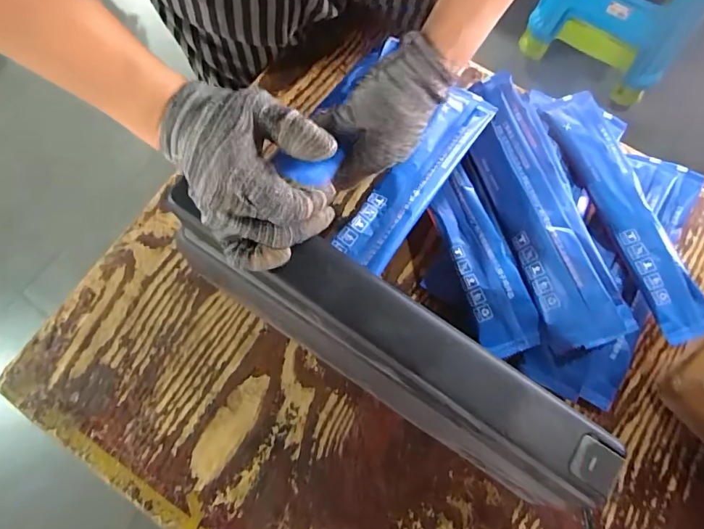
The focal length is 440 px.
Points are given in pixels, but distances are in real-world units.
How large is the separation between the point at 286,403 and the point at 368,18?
457mm

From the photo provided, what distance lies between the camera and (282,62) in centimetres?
54.6

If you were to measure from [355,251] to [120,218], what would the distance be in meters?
0.953

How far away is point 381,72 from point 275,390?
304 mm

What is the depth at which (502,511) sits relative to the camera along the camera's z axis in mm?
402

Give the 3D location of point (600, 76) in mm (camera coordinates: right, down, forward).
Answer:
(750, -566, 1328)

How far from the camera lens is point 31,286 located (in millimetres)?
1009

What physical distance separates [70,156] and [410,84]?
3.592ft

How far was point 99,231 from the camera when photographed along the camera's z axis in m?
1.103

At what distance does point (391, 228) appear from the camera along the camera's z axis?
0.395m

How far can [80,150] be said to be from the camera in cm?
112.2

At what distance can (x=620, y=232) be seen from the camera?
438mm

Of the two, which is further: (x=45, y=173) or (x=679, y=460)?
(x=45, y=173)

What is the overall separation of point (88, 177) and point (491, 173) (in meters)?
1.036

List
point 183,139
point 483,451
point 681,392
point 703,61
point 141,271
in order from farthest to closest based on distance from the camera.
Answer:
1. point 703,61
2. point 141,271
3. point 681,392
4. point 483,451
5. point 183,139

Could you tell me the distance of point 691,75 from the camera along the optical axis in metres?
1.677

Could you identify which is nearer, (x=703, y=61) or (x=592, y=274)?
(x=592, y=274)

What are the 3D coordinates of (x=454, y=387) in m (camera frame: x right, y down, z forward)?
(0.069, 0.083, 0.296)

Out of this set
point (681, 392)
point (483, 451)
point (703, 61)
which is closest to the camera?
point (483, 451)

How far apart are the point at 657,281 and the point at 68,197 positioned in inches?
47.41

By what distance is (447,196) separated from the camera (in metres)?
0.457

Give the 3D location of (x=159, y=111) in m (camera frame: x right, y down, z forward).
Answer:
(-0.127, -0.102, 0.298)

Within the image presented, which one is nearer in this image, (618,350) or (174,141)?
(174,141)
